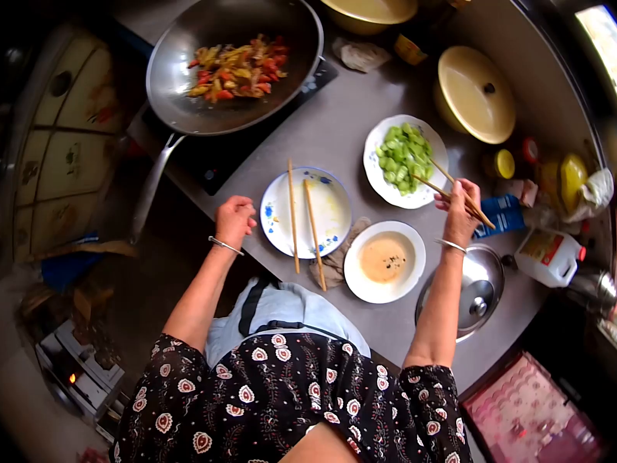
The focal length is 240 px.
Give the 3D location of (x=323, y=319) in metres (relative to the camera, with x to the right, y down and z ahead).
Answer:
(0.027, 0.155, 0.401)

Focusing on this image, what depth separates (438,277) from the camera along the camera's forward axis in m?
0.337

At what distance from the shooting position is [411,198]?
0.483 metres

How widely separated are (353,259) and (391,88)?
1.451ft

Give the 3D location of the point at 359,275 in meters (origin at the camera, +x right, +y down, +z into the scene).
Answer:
(0.112, 0.099, 0.517)

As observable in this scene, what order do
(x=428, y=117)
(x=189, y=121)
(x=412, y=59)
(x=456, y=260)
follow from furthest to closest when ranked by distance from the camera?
(x=428, y=117) → (x=412, y=59) → (x=189, y=121) → (x=456, y=260)

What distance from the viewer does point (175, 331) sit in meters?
0.299

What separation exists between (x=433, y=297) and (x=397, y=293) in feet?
0.637

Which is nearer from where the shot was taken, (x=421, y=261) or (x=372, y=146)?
(x=372, y=146)

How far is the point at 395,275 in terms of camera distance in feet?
1.798

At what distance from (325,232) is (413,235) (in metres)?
0.203

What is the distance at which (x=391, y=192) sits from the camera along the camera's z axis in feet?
1.586

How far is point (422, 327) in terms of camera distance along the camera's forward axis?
33.7cm

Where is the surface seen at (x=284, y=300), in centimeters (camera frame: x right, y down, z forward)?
(-4.8, 13.4, 45.0)

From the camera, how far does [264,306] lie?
431 mm

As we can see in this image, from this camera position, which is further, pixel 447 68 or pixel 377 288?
pixel 377 288

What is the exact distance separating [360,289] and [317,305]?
13.8 centimetres

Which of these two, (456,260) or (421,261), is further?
(421,261)

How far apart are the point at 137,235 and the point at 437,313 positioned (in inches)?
20.44

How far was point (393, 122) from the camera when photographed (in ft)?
1.446

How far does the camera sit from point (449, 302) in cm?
31.9

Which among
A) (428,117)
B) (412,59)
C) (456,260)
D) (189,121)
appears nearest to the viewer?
(456,260)

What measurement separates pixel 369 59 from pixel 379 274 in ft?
1.650
